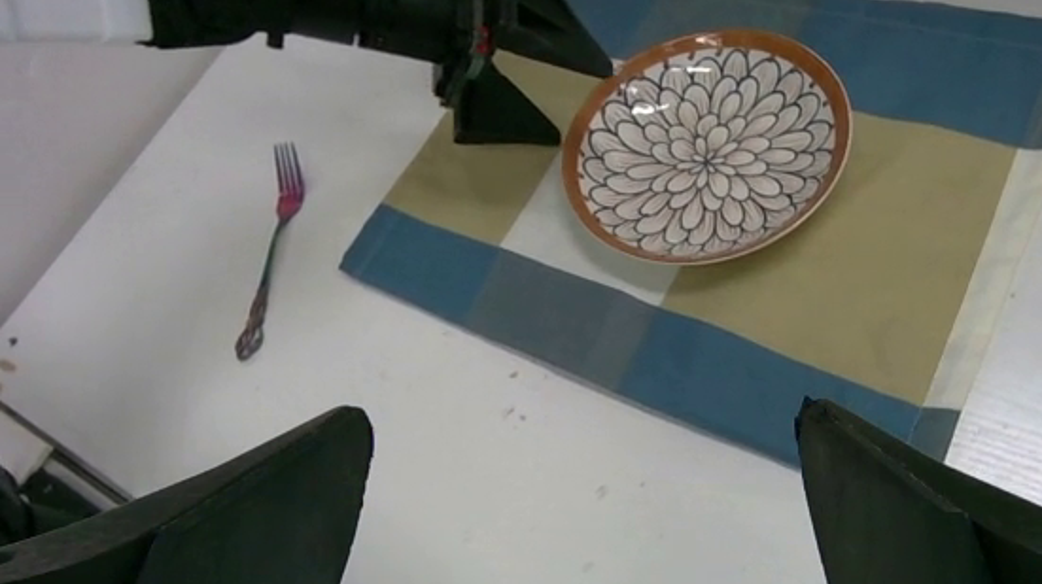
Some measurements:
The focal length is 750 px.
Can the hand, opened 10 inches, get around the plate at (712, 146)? Yes
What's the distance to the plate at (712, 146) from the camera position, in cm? 55.1
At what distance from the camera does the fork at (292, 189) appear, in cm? 66.9
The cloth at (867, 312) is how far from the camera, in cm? 46.7
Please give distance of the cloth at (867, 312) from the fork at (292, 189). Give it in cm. 50.3
